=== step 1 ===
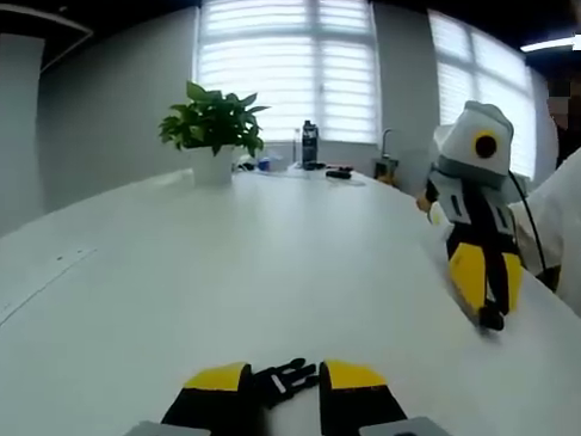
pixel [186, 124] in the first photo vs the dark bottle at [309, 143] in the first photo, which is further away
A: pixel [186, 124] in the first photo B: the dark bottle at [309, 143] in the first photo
B
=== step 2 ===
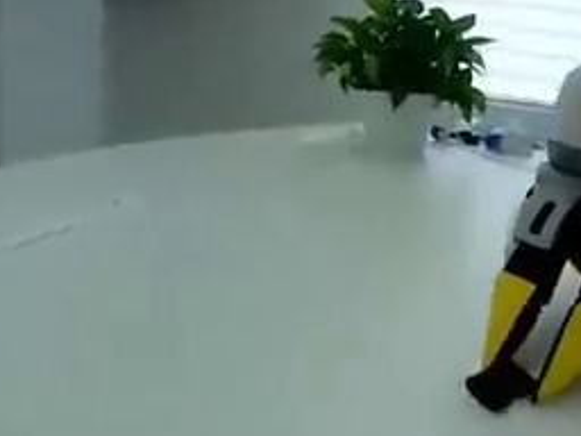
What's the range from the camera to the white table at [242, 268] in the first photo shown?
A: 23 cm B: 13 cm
A
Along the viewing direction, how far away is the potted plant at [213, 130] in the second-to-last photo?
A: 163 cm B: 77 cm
B
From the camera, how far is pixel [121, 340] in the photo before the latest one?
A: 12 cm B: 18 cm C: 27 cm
A
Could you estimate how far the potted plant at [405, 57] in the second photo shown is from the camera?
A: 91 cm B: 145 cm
A
